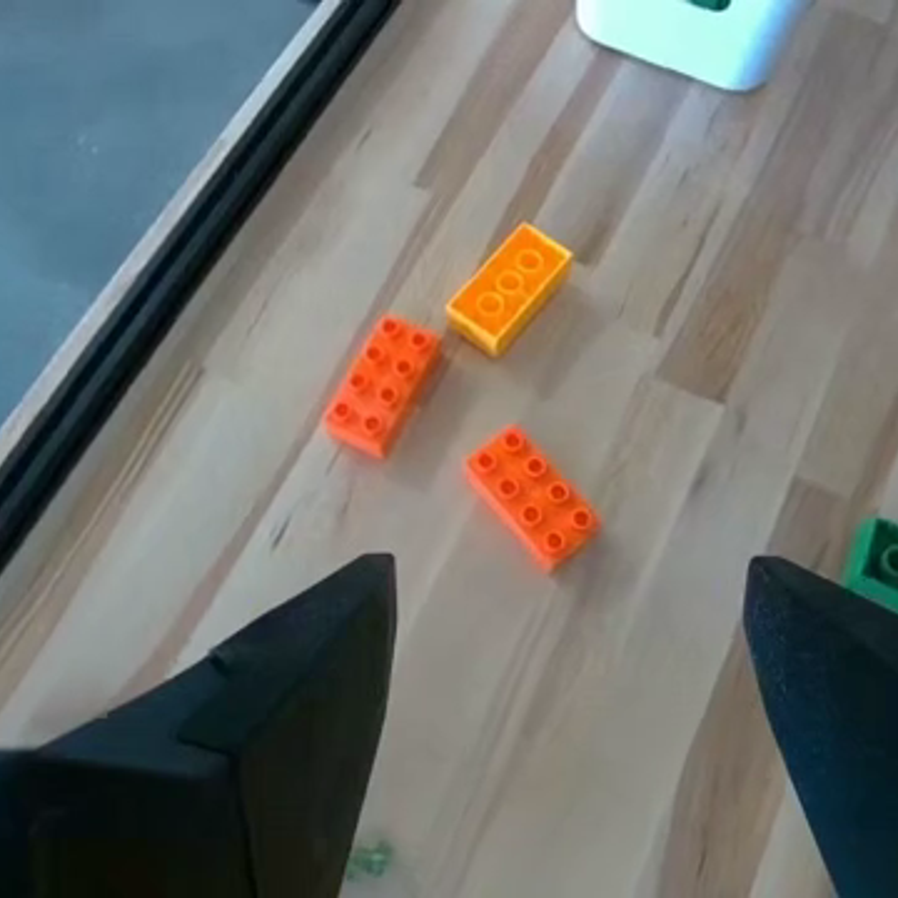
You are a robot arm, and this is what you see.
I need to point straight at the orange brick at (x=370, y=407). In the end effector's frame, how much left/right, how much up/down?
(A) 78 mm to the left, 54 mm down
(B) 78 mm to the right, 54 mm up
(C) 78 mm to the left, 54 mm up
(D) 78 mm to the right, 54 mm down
A
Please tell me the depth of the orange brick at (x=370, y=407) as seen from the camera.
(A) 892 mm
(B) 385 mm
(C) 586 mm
B
